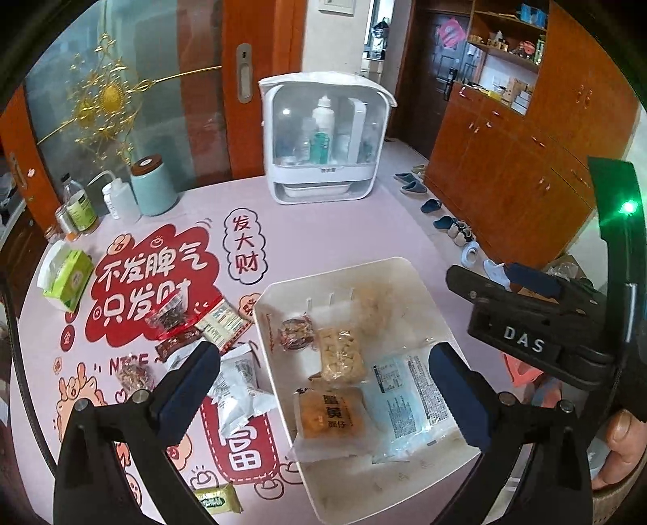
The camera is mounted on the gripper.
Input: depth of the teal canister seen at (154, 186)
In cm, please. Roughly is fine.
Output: 46 cm
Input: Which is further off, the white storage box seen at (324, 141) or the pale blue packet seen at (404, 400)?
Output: The white storage box
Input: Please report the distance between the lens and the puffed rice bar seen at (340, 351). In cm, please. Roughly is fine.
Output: 32 cm
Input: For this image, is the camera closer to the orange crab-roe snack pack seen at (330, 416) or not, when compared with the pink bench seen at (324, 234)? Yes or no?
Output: Yes
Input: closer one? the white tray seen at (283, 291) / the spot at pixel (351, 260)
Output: The white tray seen at (283, 291)
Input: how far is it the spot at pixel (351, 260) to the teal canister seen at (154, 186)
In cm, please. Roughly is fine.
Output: 49 cm
